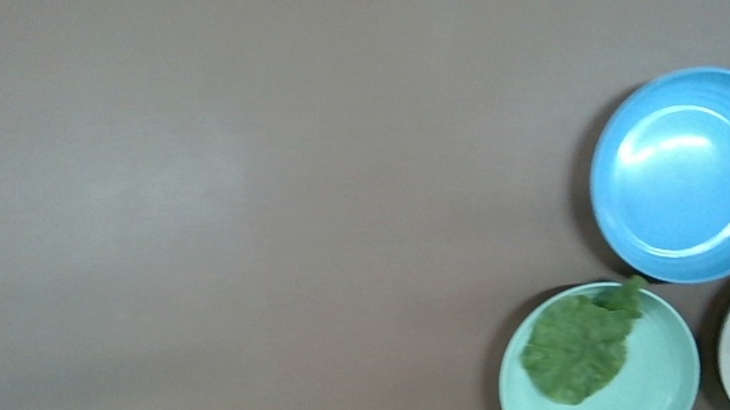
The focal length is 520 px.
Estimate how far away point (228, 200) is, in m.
0.503
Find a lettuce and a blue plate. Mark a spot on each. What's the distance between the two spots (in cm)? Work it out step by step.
Lettuce: at (575, 350), depth ≈ 51.7 cm
Blue plate: at (694, 188), depth ≈ 50.7 cm
Offset across the image ≈ 19.7 cm
Depth offset = 51.7 - 50.7 = 1.0 cm
Straight-line distance = √(offset across the image² + depth offset²) = √(19.7² + 1.0²) = 19.7 cm
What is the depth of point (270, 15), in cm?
47.8
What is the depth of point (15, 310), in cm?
51.6
